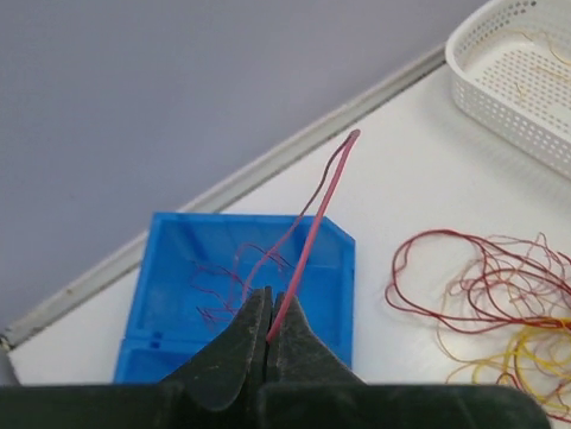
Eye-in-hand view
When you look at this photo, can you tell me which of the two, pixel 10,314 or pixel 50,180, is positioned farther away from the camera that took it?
pixel 10,314
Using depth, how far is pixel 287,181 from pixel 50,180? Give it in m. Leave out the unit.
0.315
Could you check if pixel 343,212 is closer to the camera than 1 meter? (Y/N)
Y.
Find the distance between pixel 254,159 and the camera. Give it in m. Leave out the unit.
0.716
